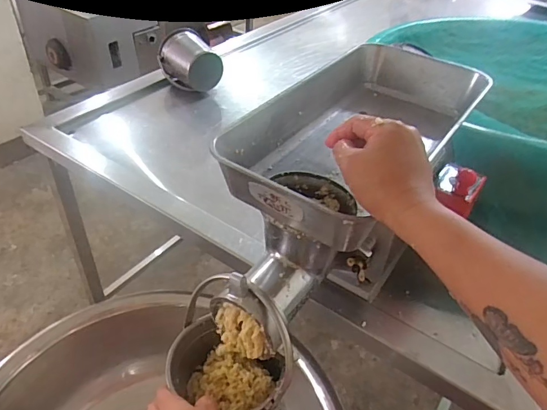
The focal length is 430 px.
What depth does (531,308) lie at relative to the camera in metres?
0.258

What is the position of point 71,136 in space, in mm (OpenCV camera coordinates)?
(-446, -152, 932)

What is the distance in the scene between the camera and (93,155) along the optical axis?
3.063 ft

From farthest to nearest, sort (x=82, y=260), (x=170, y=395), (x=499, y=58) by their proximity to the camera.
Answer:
(x=82, y=260)
(x=499, y=58)
(x=170, y=395)

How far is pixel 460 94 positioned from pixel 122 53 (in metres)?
1.904

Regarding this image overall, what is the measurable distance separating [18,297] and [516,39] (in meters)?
1.745

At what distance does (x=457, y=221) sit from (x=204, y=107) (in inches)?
34.90

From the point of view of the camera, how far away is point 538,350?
247 millimetres

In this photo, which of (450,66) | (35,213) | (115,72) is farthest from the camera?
(115,72)

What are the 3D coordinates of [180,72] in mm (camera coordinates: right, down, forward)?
(-235, -334, 1074)

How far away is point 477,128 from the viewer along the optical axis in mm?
634

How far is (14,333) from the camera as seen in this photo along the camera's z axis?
1.419 metres

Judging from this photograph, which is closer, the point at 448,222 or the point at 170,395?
the point at 448,222

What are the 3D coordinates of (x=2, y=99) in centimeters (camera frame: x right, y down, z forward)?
(-123.7, -48.2, 191.1)

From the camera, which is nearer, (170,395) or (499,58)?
(170,395)

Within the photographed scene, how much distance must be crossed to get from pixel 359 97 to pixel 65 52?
202.3 centimetres

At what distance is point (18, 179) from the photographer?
1.964m

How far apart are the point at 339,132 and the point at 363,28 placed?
62.31 inches

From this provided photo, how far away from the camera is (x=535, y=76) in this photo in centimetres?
92.3

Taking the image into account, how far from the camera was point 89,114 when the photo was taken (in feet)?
3.314

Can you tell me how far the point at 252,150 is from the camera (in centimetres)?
50.6

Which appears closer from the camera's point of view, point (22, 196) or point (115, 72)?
point (22, 196)

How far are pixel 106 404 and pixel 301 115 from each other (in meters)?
0.687
